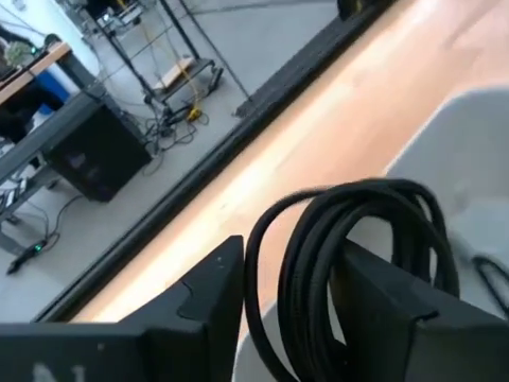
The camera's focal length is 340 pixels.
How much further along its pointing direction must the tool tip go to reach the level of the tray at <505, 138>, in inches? About 3.3 inches.
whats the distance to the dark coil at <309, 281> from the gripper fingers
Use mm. That's about 19 millimeters.
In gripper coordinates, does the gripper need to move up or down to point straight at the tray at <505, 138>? Move the gripper up.
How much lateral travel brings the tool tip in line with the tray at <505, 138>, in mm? Estimate: 124 millimeters to the right.
